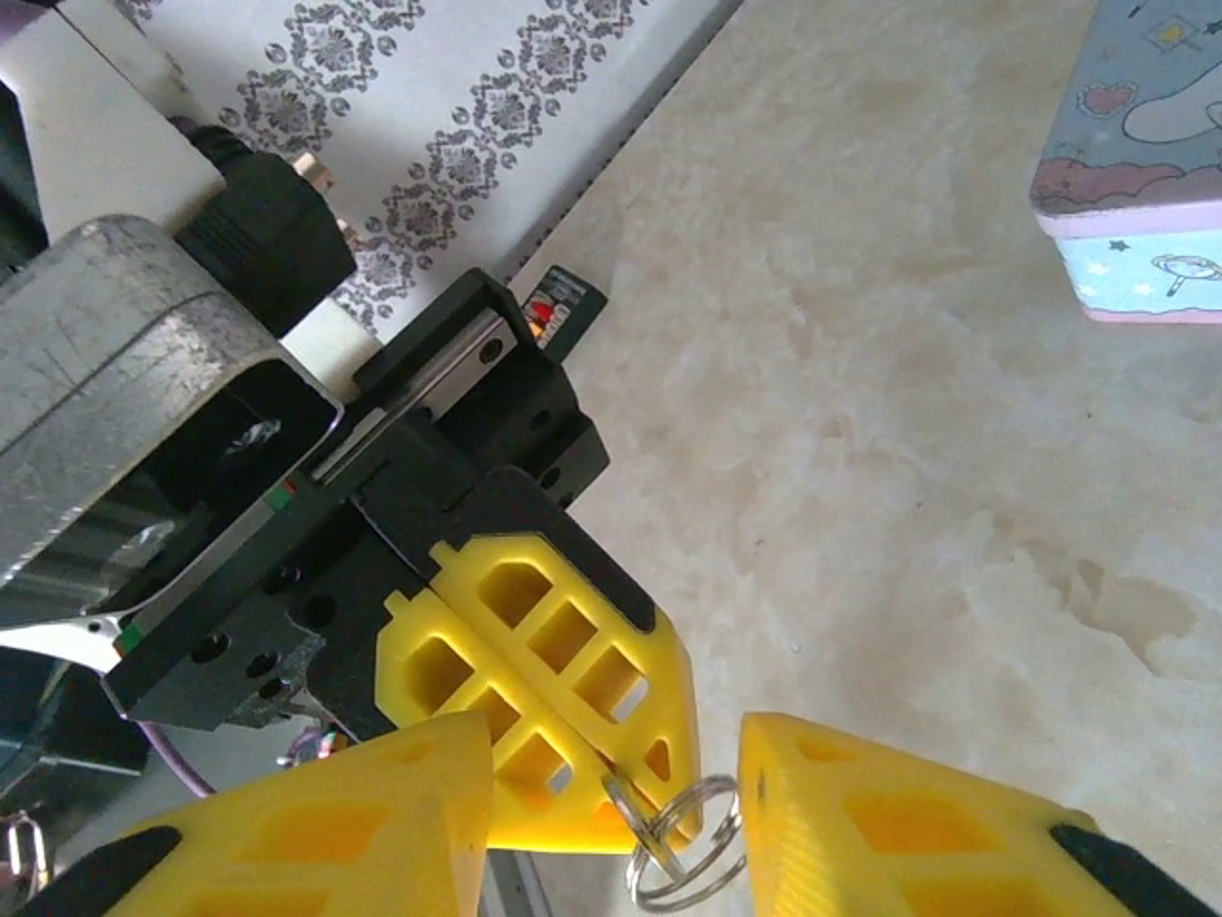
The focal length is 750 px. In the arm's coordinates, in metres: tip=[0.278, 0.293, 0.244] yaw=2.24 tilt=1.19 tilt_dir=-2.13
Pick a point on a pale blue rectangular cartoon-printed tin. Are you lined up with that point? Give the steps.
Pale blue rectangular cartoon-printed tin: pixel (1127, 190)
Going straight down, the gripper lands at: (1083, 879)
Offset right in the picture ≈ 0.096 m
Offset up in the picture ≈ 0.191 m
Picture right, in the arm's axes = (cos(yaw), sin(yaw)) = (cos(2.24), sin(2.24)) = (-0.620, 0.784)
Picture up, in the arm's axes = (-sin(yaw), cos(yaw)) = (-0.784, -0.620)
Move = offset right * picture right + offset up * picture up = 0.096 * (-0.620, 0.784) + 0.191 * (-0.784, -0.620) = (-0.209, -0.043) m
Target = tip + move = (0.278, 0.293) + (-0.209, -0.043) = (0.069, 0.250) m
Distance to move = sqrt((-0.209)^2 + (-0.043)^2) = 0.213 m
Lined up (within 0.02 m)? 0.213 >= 0.02, so no
